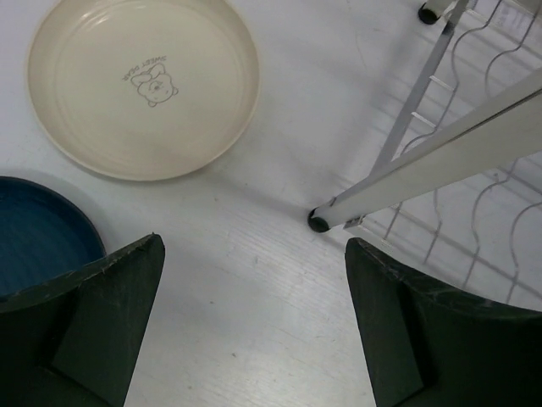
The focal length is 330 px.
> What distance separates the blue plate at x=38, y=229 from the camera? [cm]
It's 26.9 centimetres away.
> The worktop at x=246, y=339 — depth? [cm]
Somewhere near 28.4 centimetres.
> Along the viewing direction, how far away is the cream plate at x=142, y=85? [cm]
30.4 centimetres, roughly.
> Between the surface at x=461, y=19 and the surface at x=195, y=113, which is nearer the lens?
The closer one is the surface at x=195, y=113.
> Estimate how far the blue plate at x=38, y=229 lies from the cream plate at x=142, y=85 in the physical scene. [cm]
I get 15.3 centimetres.
